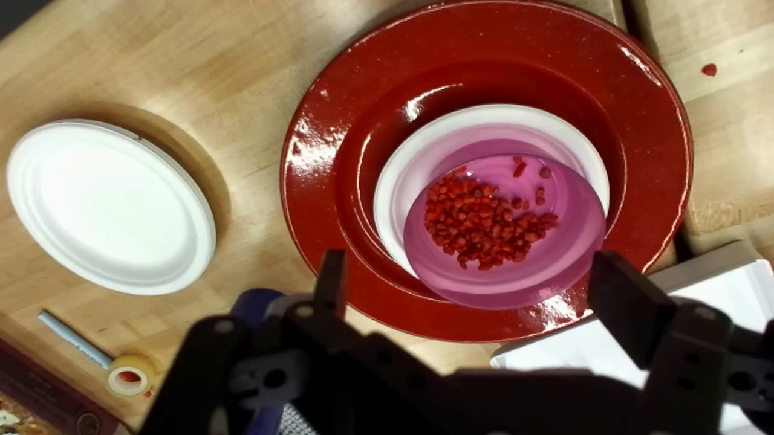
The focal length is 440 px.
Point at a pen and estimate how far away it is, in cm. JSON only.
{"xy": [75, 338], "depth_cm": 44.8}
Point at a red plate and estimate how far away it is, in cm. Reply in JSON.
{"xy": [363, 79], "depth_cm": 25.7}
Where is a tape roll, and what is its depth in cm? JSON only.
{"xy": [140, 362], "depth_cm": 45.9}
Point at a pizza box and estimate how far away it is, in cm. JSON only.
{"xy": [45, 387], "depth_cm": 48.6}
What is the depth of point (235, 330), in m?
0.104
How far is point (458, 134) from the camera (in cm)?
26.8
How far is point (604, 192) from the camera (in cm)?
28.0
